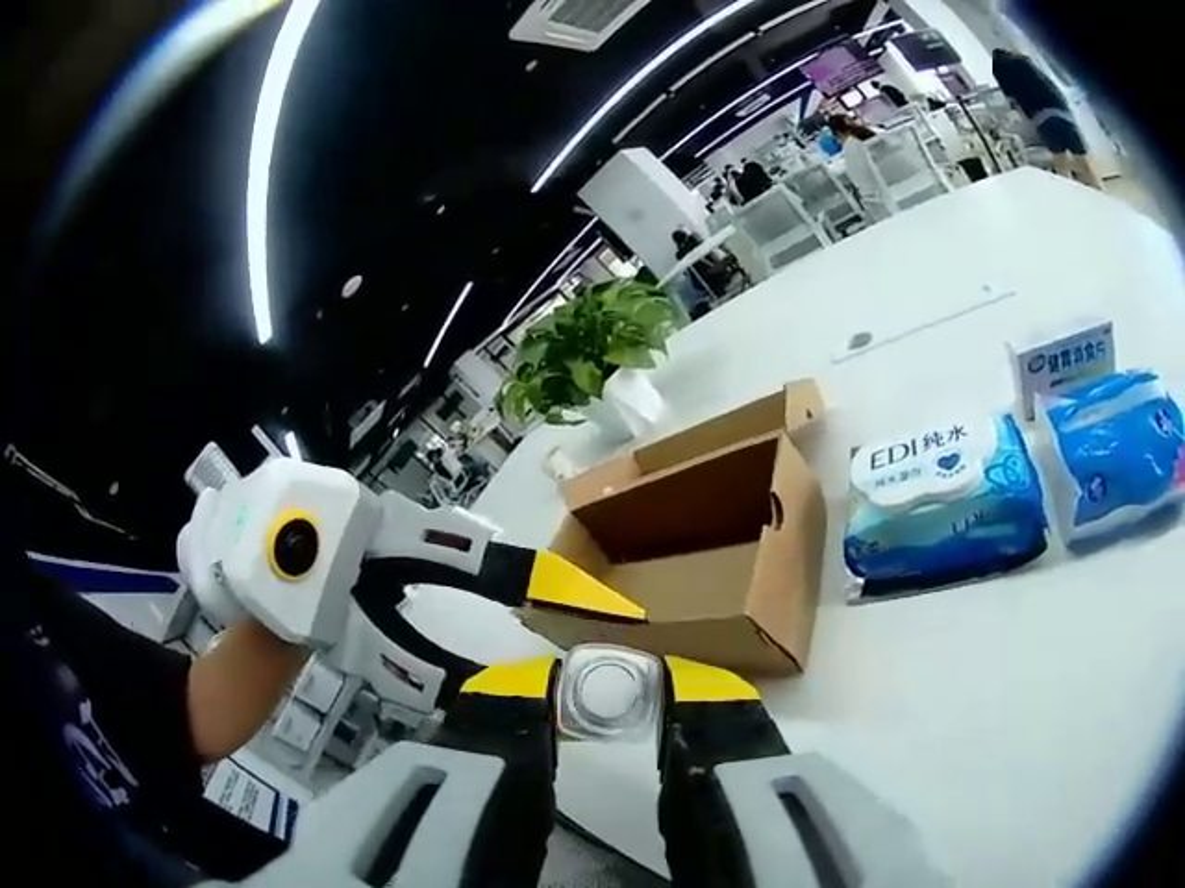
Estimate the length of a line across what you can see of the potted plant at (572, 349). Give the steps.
Real size ≈ 24.8 cm
Opposite edges: (522, 340), (655, 365)
Apparent size = √((655 − 522)² + (365 − 340)²) = 135 px
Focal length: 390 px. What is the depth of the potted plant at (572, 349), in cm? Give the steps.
Distance from the camera = focal length × real size / apparent size = 390 × 24.8 / 135 = 71.6 cm
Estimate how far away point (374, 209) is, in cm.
222.5
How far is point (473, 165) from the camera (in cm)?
261.5
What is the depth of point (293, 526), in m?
0.11
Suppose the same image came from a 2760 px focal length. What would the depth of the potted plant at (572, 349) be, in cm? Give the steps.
Distance from the camera = focal length × real size / apparent size = 2760 × 24.8 / 135 = 507.0 cm
